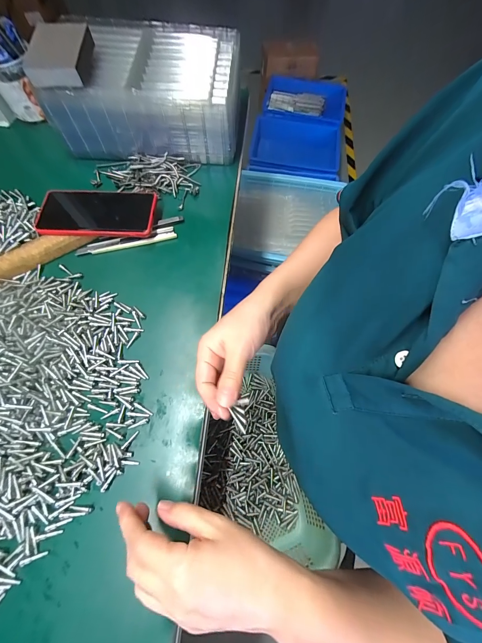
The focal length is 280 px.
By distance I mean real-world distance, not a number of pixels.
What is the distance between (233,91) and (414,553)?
500 millimetres

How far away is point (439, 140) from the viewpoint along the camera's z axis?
18.7 centimetres

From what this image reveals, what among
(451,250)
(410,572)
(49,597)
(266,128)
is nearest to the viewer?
(451,250)

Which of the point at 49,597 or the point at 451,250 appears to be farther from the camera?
the point at 49,597

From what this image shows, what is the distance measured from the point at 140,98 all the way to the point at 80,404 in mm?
405

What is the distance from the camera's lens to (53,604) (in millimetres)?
255

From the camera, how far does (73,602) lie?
0.255 m

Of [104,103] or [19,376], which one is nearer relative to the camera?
[19,376]

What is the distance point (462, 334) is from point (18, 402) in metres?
0.398

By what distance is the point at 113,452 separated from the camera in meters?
0.296

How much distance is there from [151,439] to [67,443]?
0.296 ft

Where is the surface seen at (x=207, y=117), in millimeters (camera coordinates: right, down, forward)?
(-48, -287, 393)

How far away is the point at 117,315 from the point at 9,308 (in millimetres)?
125

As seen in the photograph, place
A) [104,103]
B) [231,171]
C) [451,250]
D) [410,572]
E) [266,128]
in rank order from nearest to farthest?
[451,250] → [410,572] → [104,103] → [231,171] → [266,128]

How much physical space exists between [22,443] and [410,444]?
0.364 meters

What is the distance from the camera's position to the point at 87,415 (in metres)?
0.318

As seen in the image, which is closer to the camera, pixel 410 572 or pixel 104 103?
pixel 410 572

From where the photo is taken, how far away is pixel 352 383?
0.188 meters

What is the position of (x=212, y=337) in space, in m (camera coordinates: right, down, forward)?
(-0.028, 0.016, 0.273)

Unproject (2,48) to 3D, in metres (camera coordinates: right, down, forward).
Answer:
(-0.359, -0.411, 0.420)

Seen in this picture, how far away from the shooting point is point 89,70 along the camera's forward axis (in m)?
0.381

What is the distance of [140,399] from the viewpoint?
0.326 m

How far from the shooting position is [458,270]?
14.1cm
